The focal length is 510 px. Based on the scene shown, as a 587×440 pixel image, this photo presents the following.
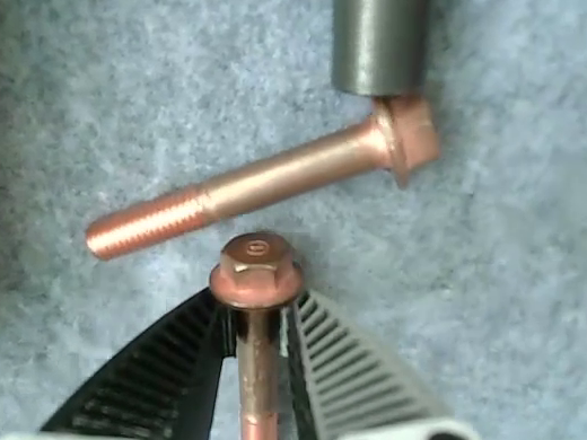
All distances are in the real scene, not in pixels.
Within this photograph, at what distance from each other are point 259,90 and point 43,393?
9.8 cm

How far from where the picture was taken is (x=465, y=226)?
0.118 meters

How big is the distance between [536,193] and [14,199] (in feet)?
0.378

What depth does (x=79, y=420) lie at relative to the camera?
0.082m

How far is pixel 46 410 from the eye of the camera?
136 mm

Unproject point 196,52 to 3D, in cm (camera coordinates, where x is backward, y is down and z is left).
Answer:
(-9.9, -3.3, 1.9)

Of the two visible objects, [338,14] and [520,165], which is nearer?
[338,14]

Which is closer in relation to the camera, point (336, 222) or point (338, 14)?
point (338, 14)

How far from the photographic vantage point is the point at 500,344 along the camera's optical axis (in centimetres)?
13.3

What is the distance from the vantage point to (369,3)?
0.085 metres

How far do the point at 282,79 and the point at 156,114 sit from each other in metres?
0.027

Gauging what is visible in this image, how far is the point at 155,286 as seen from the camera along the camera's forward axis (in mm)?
121

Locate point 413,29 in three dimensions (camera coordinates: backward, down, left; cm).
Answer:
(-8.7, -3.2, -2.0)

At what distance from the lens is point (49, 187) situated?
10.9 cm

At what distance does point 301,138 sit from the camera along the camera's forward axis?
0.108 metres

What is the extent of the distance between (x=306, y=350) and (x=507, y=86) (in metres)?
0.067

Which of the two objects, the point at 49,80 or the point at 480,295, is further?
the point at 480,295

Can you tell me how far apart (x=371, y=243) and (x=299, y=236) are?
17mm

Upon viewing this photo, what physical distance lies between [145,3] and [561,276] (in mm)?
111

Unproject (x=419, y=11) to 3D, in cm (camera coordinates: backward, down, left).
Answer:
(-8.6, -3.5, -2.1)

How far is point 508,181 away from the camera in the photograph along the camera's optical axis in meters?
0.114
